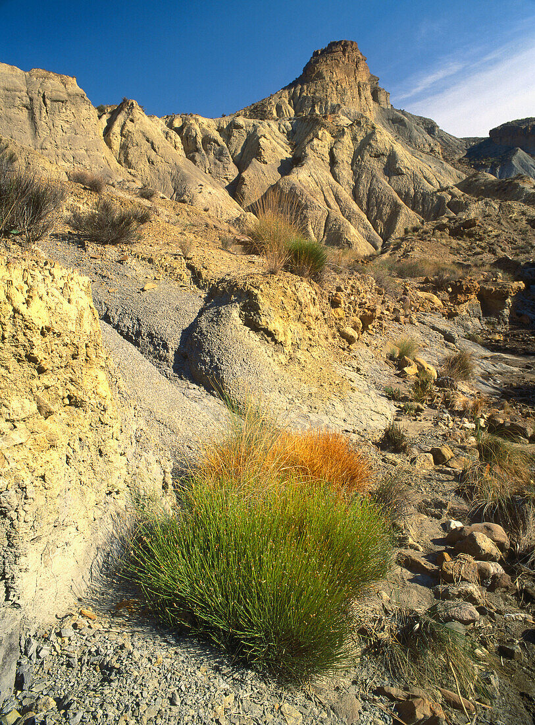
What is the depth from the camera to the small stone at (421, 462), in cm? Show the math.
Edge pixels: (410, 462), (433, 462)
Actual span parallel to the image plane ≈ 29.0 cm
Apparent span = 433 − 410 = 23 px
Focal length ≈ 400 px
Depth = focal length × actual span / apparent span = 400 × 29.0 / 23 = 504.3 cm
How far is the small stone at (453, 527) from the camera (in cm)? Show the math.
Edge pixels: (453, 519), (453, 543)
Actual span parallel to the image plane ≈ 22.4 cm
Apparent span = 543 − 519 = 24 px
Depth = focal length × actual span / apparent span = 400 × 22.4 / 24 = 373.3 cm
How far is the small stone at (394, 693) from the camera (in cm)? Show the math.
Edge pixels: (376, 689), (409, 697)
Actual span parallel to the image plane ≈ 18.0 cm
Apparent span = √((409 − 376)² + (697 − 689)²) = 34 px
Depth = focal length × actual span / apparent span = 400 × 18.0 / 34 = 211.8 cm
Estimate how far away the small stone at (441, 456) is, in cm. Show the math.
Edge pixels: (431, 453), (453, 454)
Actual span parallel to the image plane ≈ 28.2 cm
Apparent span = √((453 − 431)² + (454 − 453)²) = 22 px
Depth = focal length × actual span / apparent span = 400 × 28.2 / 22 = 512.7 cm
